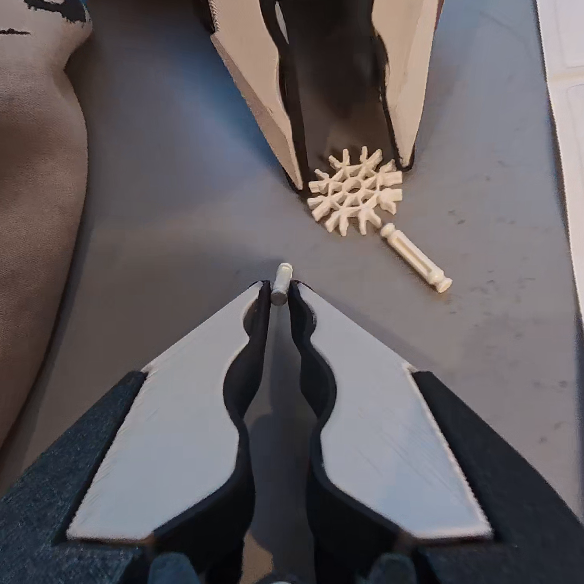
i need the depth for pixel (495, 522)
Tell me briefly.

Estimated at 6.3 cm.

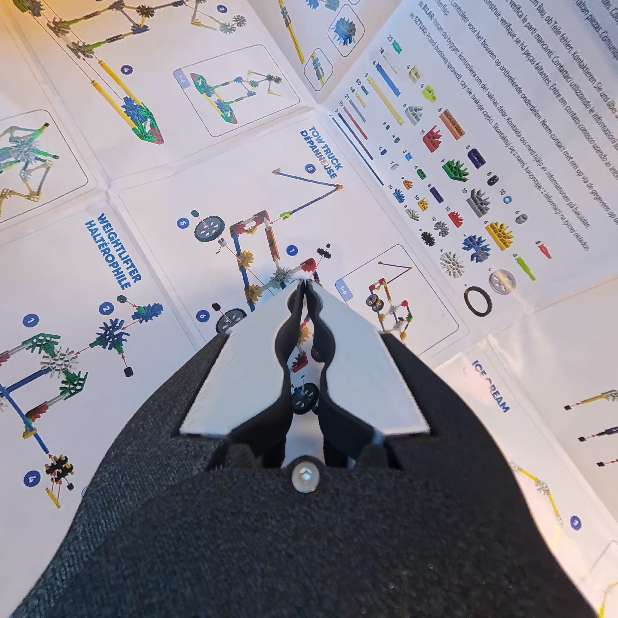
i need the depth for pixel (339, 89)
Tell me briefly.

Estimated at 17.3 cm.

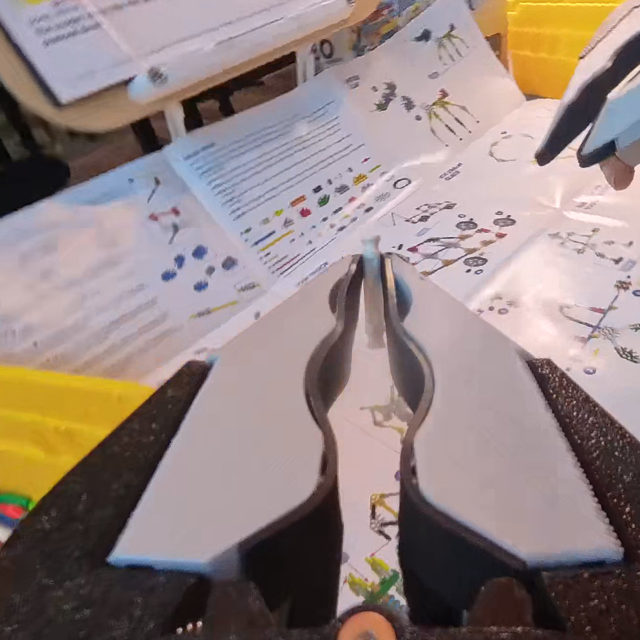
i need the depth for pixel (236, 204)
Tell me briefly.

Estimated at 44.1 cm.

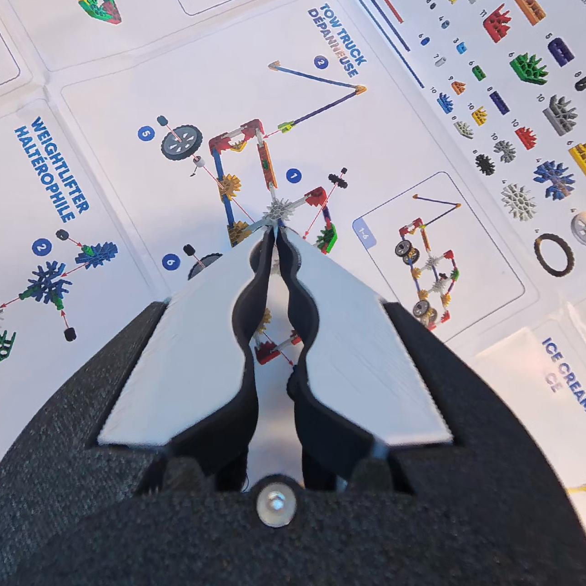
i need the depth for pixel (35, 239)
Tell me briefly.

Estimated at 13.8 cm.

